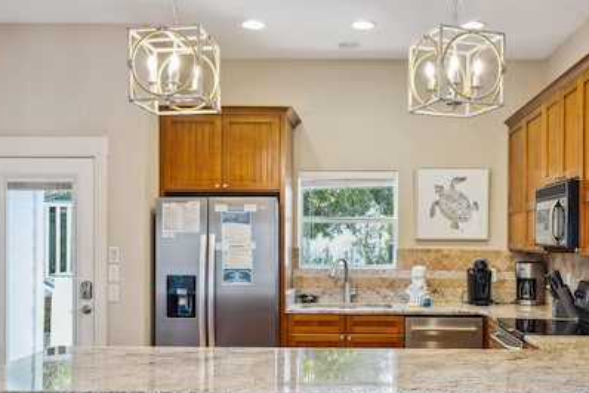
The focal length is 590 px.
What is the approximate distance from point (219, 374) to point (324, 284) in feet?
9.80

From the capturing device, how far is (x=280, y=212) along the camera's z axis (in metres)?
4.62

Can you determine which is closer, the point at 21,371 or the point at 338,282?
the point at 21,371

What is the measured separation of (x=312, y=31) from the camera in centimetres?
460

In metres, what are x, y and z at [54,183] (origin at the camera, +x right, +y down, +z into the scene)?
(-1.78, -0.08, 4.70)

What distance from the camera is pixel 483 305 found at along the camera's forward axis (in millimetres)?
4703

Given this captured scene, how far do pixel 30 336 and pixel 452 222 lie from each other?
3487mm

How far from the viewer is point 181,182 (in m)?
4.77

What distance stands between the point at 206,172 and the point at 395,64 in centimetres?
191

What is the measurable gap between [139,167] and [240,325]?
4.58 feet

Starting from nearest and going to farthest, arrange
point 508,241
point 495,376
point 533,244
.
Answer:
point 495,376 → point 533,244 → point 508,241

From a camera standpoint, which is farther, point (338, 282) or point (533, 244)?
point (338, 282)

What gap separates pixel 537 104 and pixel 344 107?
5.72 feet

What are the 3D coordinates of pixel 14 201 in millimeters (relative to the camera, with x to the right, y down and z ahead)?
(-2091, 52, 4740)

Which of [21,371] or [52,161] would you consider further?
[52,161]

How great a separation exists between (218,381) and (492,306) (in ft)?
10.4

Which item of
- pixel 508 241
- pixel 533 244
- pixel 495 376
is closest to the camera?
pixel 495 376

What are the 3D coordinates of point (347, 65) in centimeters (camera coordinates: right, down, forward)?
(47, -114, 527)

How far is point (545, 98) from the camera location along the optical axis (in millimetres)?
3911

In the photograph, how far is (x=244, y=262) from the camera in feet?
14.7

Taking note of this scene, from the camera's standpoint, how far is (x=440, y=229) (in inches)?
201

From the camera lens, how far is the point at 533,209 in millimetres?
4102

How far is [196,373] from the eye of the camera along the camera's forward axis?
231 cm
